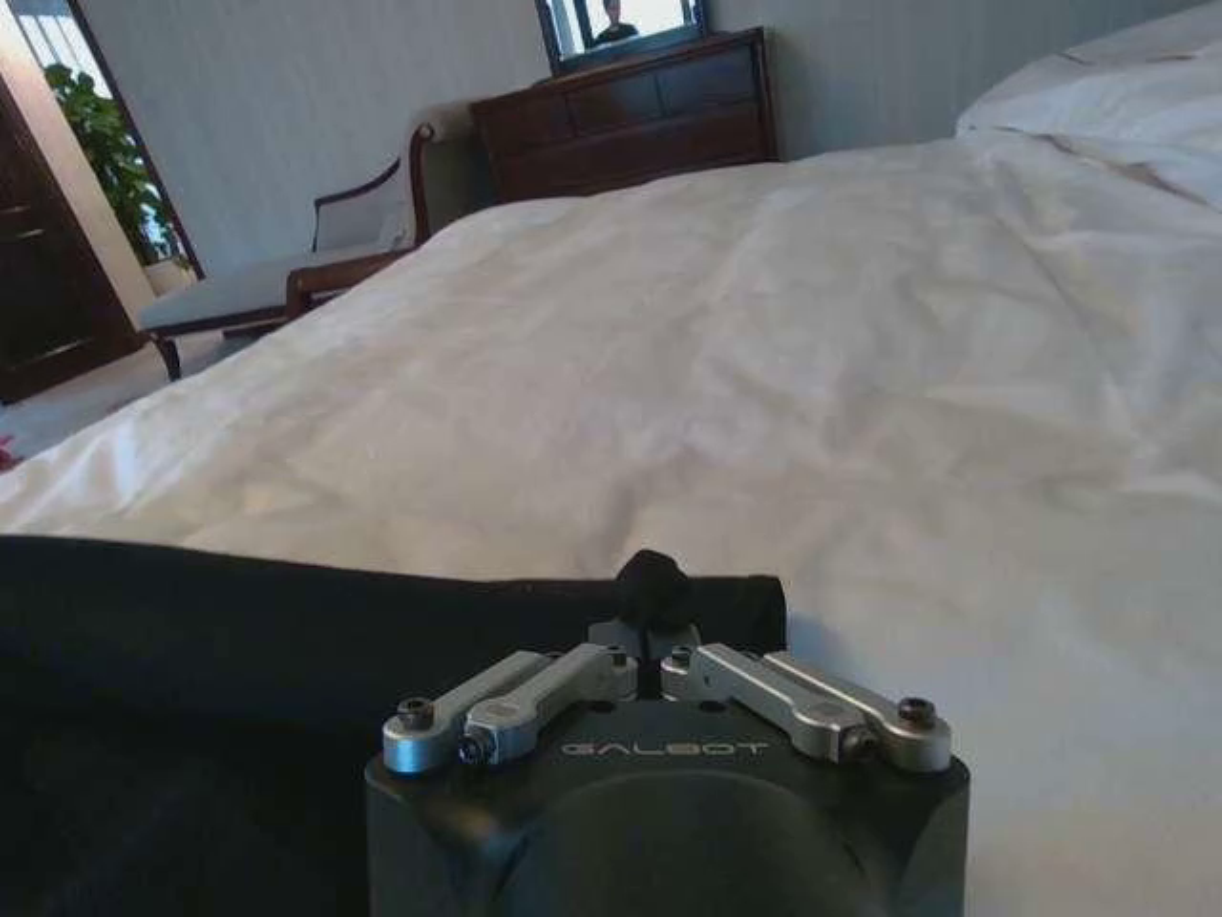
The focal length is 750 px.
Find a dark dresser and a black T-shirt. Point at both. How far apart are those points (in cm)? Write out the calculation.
Dark dresser: pixel (676, 109), depth ≈ 275.5 cm
Black T-shirt: pixel (617, 33), depth ≈ 307.2 cm
Offset across the image ≈ 51.9 cm
Depth offset = 307.2 - 275.5 = 31.7 cm
Straight-line distance = √(offset across the image² + depth offset²) = √(51.9² + 31.7²) = 60.8 cm
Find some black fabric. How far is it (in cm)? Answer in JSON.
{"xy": [197, 702], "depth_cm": 28.1}
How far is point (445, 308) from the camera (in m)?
0.848
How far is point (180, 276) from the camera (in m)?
5.026
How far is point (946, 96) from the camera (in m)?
2.916
